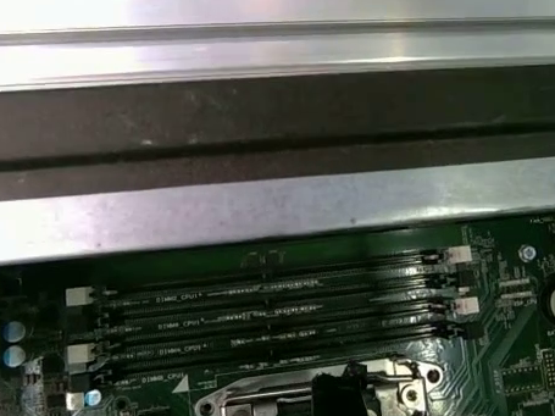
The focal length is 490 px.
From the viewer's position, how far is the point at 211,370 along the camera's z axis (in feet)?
0.64

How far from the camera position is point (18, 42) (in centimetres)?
22.3

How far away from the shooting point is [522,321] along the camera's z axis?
0.686ft

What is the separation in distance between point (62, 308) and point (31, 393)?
0.110ft

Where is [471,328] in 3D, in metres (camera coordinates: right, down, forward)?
(0.077, 0.048, 0.188)

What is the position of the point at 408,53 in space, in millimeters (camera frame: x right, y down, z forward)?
(65, -78, 238)

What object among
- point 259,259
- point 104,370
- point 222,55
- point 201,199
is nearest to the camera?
point 201,199

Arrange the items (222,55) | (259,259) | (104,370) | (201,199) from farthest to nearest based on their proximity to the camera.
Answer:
1. (222,55)
2. (259,259)
3. (104,370)
4. (201,199)

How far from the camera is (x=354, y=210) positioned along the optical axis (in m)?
0.06

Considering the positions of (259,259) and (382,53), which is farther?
(382,53)

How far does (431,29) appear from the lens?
24.2 cm

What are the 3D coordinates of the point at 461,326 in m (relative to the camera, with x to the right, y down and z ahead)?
(0.075, 0.048, 0.192)

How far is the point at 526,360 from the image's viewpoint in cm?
20.7

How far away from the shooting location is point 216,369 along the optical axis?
19.6 cm

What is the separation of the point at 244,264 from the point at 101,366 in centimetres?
6.6

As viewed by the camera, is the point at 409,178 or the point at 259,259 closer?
the point at 409,178

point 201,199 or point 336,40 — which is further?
point 336,40

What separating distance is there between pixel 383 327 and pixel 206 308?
74mm

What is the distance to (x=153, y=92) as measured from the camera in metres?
0.06

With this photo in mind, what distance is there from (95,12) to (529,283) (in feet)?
0.77

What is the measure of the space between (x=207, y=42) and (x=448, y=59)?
4.72 inches

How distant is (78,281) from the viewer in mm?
197
